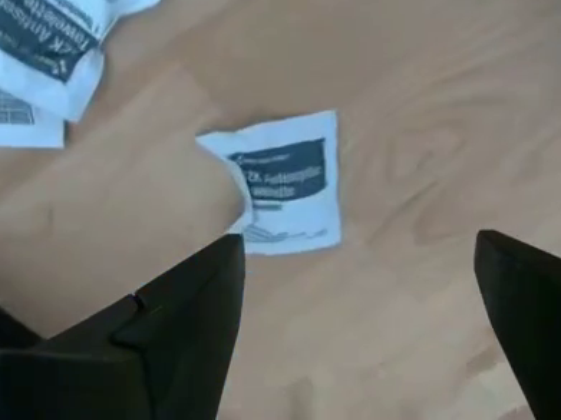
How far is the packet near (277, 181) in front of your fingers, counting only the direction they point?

2.3 in

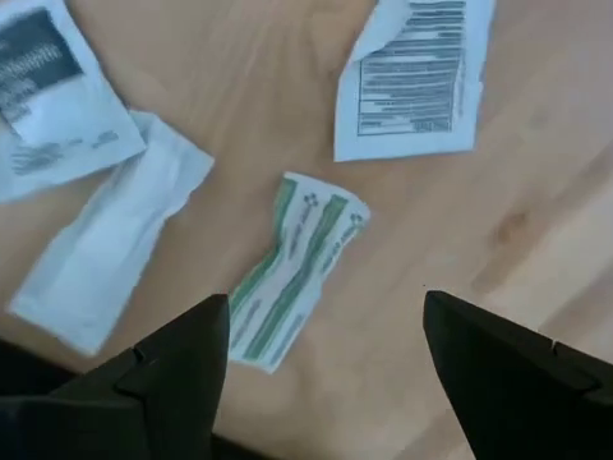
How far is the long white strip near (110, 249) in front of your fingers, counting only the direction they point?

1.3 in

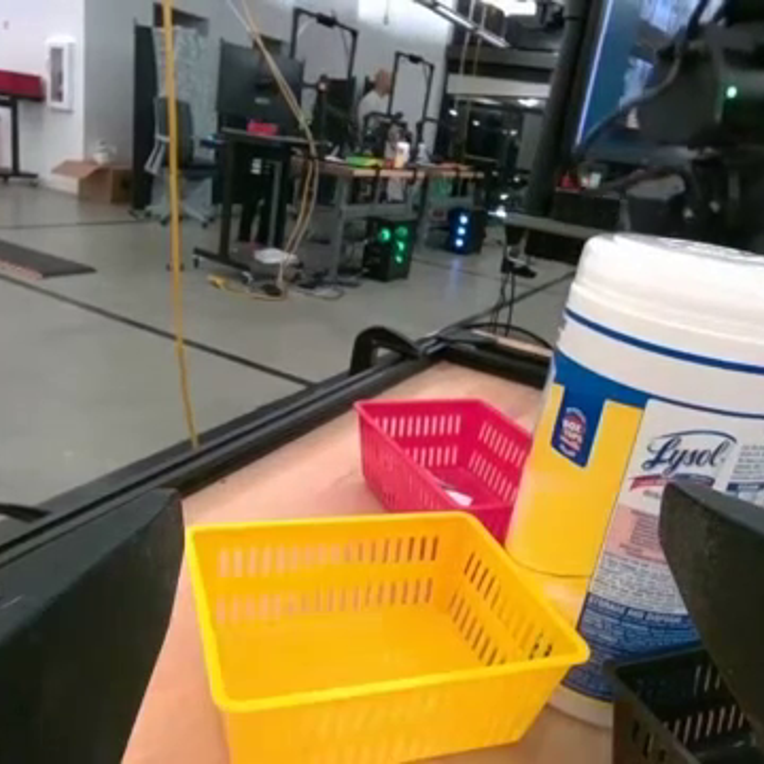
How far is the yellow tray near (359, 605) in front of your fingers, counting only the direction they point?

7.7 in

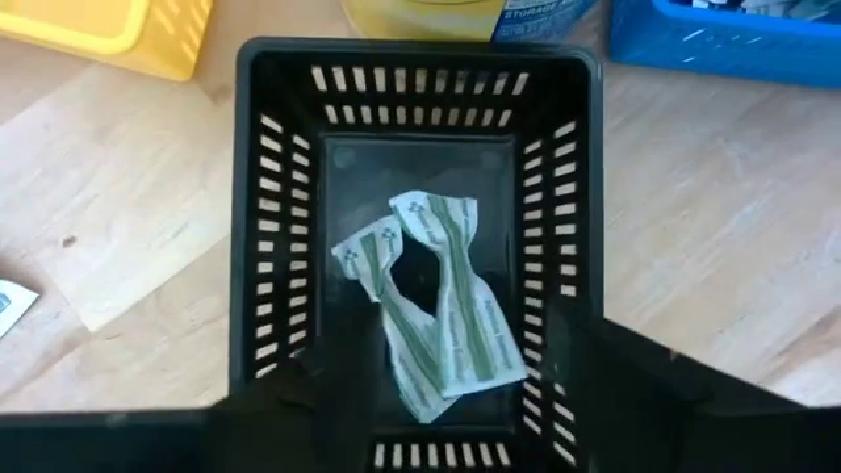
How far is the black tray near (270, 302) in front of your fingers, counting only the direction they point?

1.1 in

